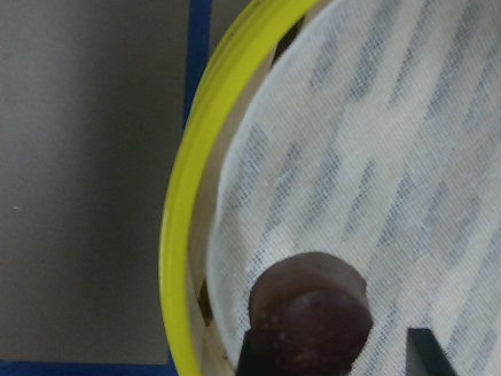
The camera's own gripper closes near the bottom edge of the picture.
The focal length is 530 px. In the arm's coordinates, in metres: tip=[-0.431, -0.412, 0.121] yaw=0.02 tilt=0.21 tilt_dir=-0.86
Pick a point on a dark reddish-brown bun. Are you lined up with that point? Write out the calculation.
Dark reddish-brown bun: at (311, 321)
Spot straight below the gripper: (337, 360)
Gap right in the image ≈ -0.010 m
Gap up in the image ≈ 0.019 m
Image right, in the arm's axes = (cos(yaw), sin(yaw)) = (cos(0.02), sin(0.02)) = (1.000, 0.020)
Image up, in the arm's axes = (-sin(yaw), cos(yaw)) = (-0.020, 1.000)
Move = gap right * image right + gap up * image up = -0.010 * (1.000, 0.020) + 0.019 * (-0.020, 1.000) = (-0.010, 0.019) m
Target = tip + move = (-0.431, -0.412) + (-0.010, 0.019) = (-0.441, -0.393) m
Distance to move = sqrt((-0.010)^2 + 0.019^2) = 0.021 m
Lined up (within 0.02 m)? 0.021 >= 0.02, so no
